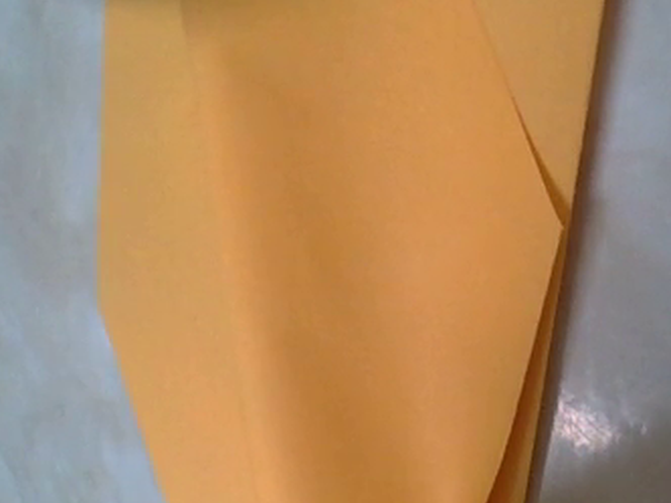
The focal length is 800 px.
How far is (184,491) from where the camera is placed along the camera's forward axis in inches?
5.42

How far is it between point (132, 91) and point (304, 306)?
0.055 meters

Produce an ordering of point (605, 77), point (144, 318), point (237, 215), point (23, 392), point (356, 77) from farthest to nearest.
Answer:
point (23, 392) → point (144, 318) → point (237, 215) → point (356, 77) → point (605, 77)

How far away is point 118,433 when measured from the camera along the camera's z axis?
15.5 centimetres

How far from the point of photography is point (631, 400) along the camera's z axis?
71 mm

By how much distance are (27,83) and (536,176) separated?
0.408ft

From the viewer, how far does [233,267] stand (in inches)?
4.49

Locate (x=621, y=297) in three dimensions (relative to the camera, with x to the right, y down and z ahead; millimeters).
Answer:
(26, 4, 71)

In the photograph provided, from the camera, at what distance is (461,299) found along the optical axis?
0.083 metres

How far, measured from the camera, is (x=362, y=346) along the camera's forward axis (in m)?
0.095

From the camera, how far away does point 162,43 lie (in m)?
0.126

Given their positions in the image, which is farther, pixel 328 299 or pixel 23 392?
pixel 23 392

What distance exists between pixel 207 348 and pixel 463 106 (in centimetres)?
6.3

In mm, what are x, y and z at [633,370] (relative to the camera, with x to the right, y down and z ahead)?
(28, 11, 70)

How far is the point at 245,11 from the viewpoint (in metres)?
0.105

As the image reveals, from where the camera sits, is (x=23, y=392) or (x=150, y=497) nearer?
(x=150, y=497)

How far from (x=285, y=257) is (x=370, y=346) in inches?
0.70

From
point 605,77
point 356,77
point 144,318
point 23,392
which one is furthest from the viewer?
point 23,392

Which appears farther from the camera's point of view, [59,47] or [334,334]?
[59,47]

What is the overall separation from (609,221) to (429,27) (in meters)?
0.028

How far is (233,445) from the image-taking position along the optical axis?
4.85 inches

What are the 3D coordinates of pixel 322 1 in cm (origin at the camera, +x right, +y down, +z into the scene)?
(-0.1, -2.8, 9.4)
